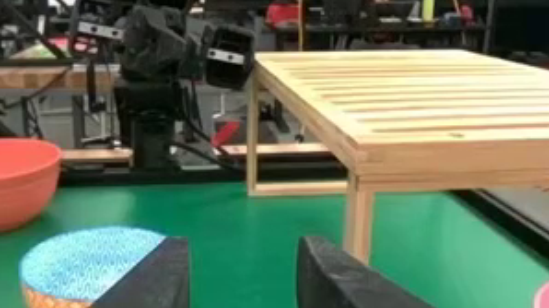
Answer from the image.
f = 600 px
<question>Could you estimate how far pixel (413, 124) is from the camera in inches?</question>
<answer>13.9 inches</answer>
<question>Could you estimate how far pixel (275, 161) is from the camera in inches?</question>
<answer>32.0 inches</answer>
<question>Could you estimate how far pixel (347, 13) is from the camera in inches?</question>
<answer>167.0 inches</answer>
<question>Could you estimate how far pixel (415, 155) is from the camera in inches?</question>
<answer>12.6 inches</answer>
